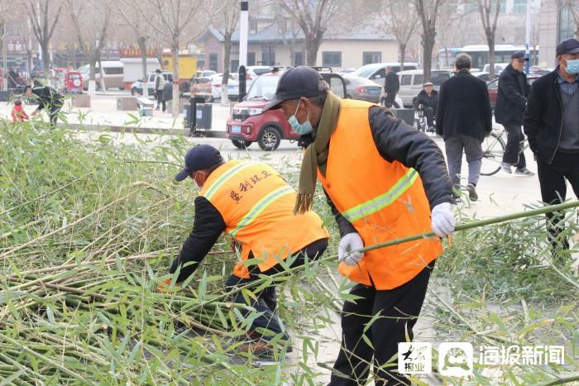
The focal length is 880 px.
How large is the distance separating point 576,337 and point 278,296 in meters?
1.76

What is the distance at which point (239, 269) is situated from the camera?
5.01 meters

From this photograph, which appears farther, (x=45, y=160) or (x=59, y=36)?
(x=59, y=36)

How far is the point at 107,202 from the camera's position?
6.10 m

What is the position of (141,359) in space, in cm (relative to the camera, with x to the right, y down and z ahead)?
(-60, 67, 353)

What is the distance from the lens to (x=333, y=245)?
657 centimetres

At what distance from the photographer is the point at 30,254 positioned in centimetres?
538

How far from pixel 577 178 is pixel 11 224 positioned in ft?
13.4

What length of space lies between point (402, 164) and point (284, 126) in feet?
46.4

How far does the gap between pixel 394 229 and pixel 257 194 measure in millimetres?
1581

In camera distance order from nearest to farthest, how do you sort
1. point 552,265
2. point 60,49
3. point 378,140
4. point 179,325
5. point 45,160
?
point 378,140 → point 179,325 → point 552,265 → point 45,160 → point 60,49

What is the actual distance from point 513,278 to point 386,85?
68.8ft

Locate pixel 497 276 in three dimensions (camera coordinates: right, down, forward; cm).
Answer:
(147, 59, 620)

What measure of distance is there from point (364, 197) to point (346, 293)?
0.42 meters

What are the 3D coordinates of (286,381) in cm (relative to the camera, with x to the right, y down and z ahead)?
(-1, 81, 375)

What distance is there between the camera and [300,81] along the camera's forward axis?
12.1ft

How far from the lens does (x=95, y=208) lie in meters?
6.00

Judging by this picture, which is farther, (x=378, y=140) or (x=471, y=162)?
(x=471, y=162)

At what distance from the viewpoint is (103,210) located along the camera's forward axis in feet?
19.0

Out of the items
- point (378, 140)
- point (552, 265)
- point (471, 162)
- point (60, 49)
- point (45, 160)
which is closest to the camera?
point (378, 140)

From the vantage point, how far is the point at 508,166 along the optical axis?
12961 millimetres

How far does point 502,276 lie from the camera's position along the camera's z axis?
244 inches
